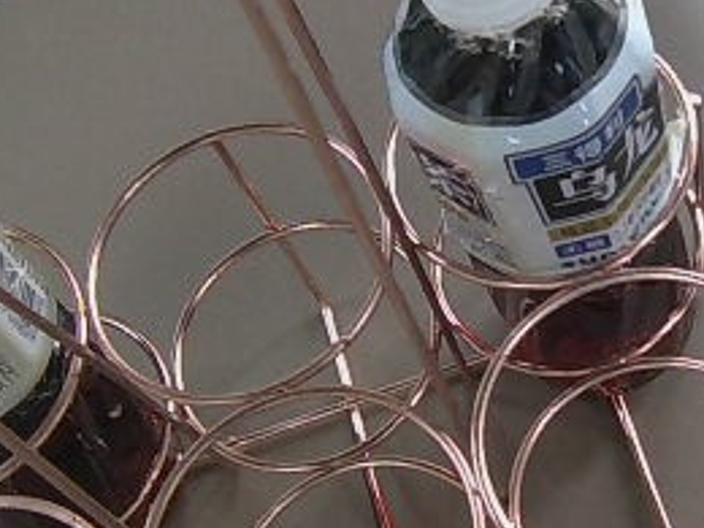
Prompt: how far away is the surface at 207,60 from the surface at 158,347
I need it in millimetres.
Response: approx 128 millimetres

Prompt: How far off is the surface at 301,496 from whoever took this picture? I need it in millimetres.
Response: It's roughly 437 millimetres from the lens.

Prompt: From the camera, how far is the surface at 551,217? I need it in millimetres.
Response: It's roughly 297 millimetres from the lens.

